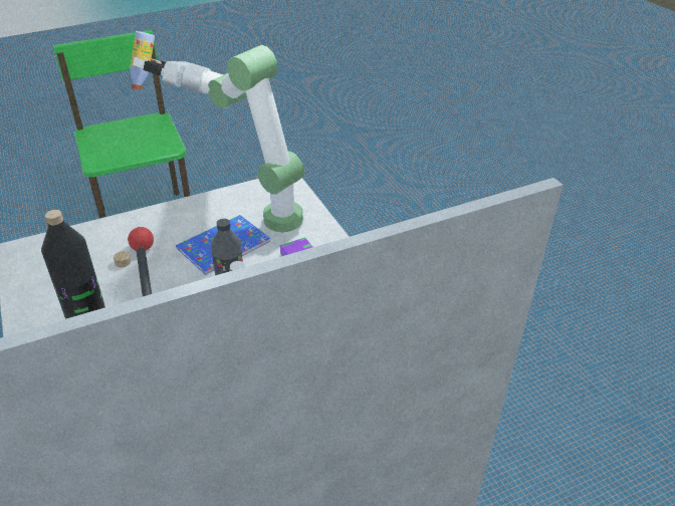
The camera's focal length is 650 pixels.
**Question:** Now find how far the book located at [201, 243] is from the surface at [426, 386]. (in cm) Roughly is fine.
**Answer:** Approx. 79 cm

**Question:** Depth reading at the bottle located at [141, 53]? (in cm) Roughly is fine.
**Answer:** Approx. 179 cm

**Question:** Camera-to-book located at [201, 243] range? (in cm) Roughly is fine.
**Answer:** Approx. 165 cm

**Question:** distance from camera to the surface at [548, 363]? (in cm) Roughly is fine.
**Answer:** Approx. 249 cm

